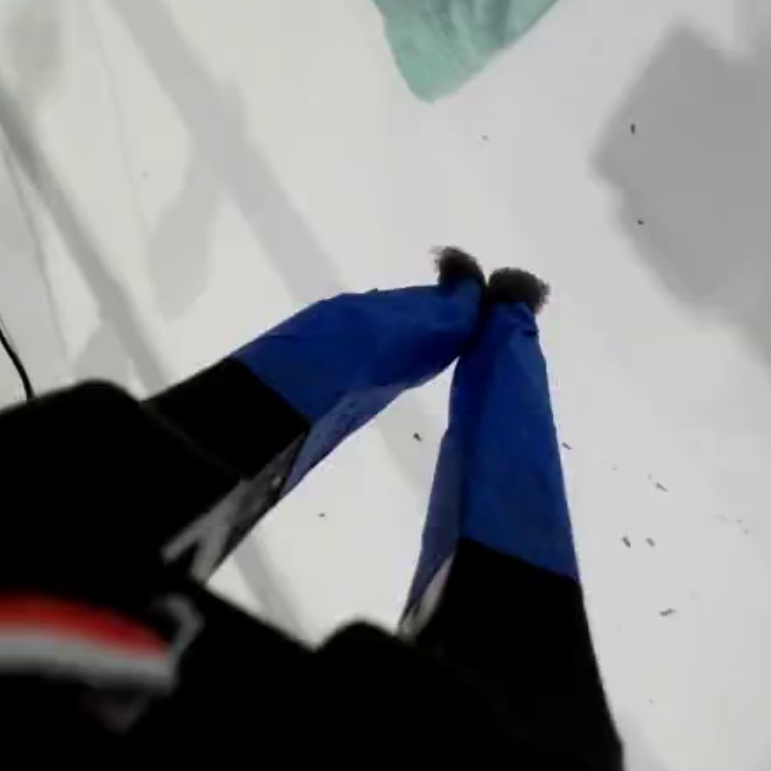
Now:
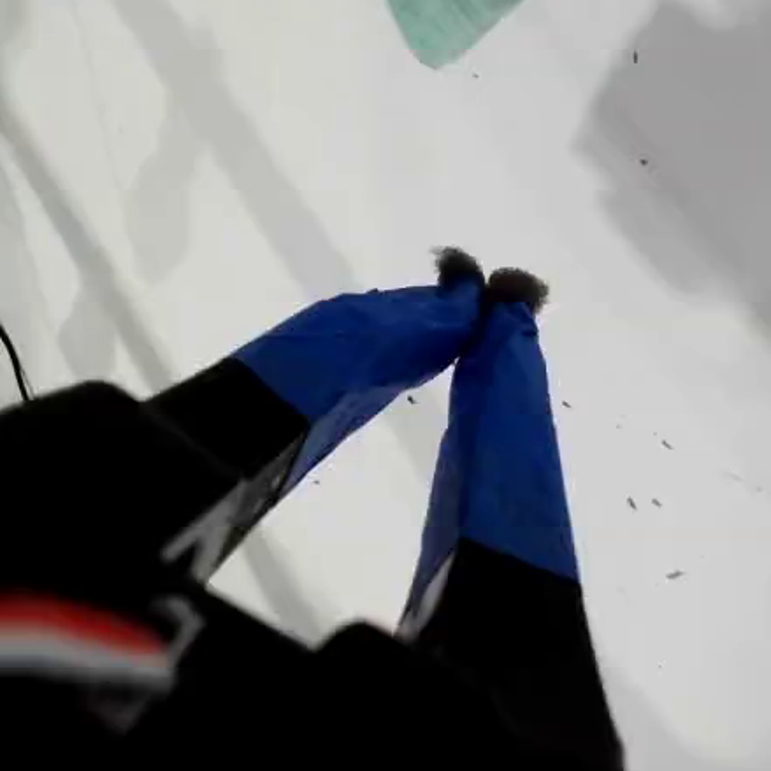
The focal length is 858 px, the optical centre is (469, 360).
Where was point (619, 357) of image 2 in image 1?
[616, 401]
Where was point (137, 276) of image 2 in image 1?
[155, 312]
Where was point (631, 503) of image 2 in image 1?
[626, 541]
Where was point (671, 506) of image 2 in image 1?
[665, 545]
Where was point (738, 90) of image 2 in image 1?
[729, 159]
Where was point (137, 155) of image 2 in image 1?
[161, 197]
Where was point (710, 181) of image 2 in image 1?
[703, 241]
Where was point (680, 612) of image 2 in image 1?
[672, 646]
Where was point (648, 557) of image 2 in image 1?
[642, 592]
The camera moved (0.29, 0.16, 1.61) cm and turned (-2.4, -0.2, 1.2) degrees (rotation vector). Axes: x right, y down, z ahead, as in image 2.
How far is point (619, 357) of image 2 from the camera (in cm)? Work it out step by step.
Same point in image 1: (616, 401)
Lens distortion: small
Corrected for the turn = (616, 401) rotated by (2.4, 0.2, -1.2) degrees = (619, 362)
Parallax in y = 362 - 357 = 5 px, too small to triangulate
Depth ≈ 25.8 cm
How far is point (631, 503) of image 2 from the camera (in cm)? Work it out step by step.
Same point in image 1: (626, 541)
Lens distortion: small
Corrected for the turn = (626, 541) rotated by (2.4, 0.2, -1.2) degrees = (631, 501)
Parallax in y = 501 - 503 = -2 px, too small to triangulate
Depth ≈ 27.4 cm
